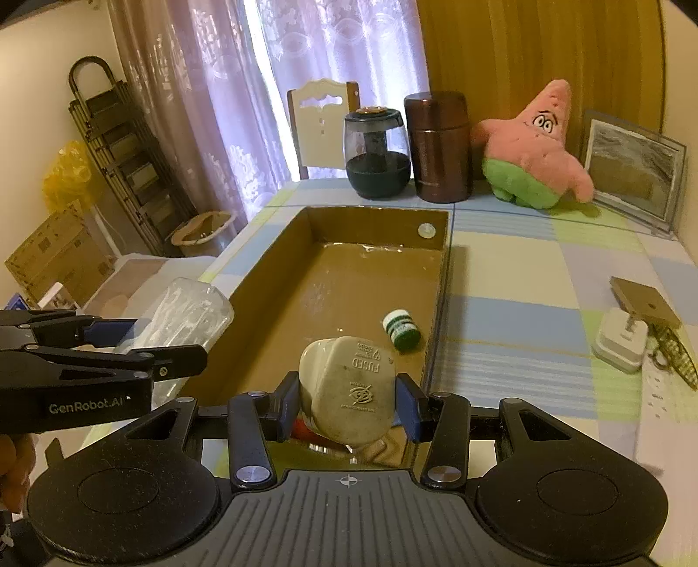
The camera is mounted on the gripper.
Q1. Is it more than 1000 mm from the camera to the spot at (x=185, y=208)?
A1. Yes

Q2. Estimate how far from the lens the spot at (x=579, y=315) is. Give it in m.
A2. The distance from the camera to the spot at (x=579, y=315) is 0.313 m.

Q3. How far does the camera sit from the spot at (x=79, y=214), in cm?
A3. The spot at (x=79, y=214) appears at a camera distance of 100.9 cm.

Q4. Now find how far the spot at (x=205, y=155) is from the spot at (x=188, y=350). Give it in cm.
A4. Between the spot at (x=188, y=350) and the spot at (x=205, y=155), the distance is 191.7 cm.

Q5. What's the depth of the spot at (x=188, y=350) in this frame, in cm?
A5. The spot at (x=188, y=350) lies at roughly 16.9 cm from the camera.

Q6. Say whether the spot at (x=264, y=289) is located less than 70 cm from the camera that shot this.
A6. Yes

